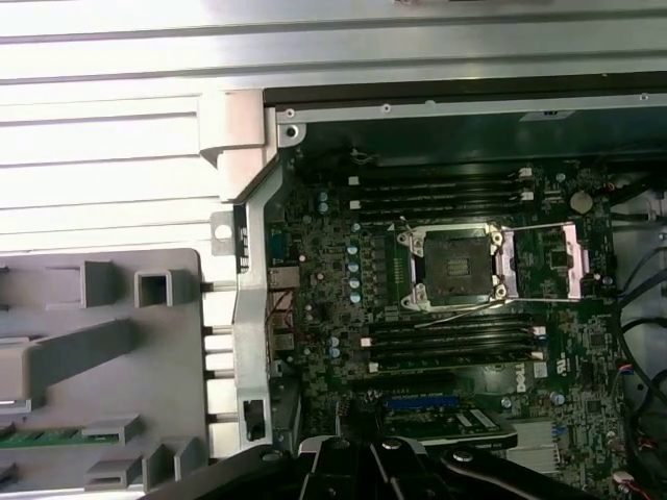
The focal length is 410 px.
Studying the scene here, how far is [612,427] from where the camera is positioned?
36.1cm

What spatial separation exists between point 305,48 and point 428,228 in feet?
0.666

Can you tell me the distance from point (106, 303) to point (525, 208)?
37.8 centimetres

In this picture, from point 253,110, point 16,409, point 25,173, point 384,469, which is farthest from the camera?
point 25,173

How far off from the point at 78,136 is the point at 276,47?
202 millimetres

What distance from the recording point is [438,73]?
15.14 inches

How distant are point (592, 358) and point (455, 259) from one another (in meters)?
0.152

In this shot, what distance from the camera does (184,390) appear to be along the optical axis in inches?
14.54

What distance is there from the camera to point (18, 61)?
37.9 centimetres

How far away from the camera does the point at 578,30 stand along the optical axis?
38.6cm

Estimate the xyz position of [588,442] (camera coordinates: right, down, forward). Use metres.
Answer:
(0.226, 0.165, 0.361)

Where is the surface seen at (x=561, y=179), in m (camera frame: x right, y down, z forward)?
(0.204, -0.068, 0.366)

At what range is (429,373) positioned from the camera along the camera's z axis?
359mm

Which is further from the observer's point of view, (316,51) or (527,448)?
(316,51)

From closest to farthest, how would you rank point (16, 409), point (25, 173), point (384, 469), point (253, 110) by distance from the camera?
point (384, 469), point (253, 110), point (16, 409), point (25, 173)

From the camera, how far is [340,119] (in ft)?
0.696

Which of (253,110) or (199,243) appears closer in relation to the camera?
(253,110)

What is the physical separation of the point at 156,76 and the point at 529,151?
338 millimetres

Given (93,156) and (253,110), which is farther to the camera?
(93,156)

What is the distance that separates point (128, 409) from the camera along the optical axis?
36.7 centimetres

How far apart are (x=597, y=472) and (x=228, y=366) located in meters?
0.341

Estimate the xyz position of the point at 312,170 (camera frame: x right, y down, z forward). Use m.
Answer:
(-0.017, -0.073, 0.354)

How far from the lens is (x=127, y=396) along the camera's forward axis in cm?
36.7
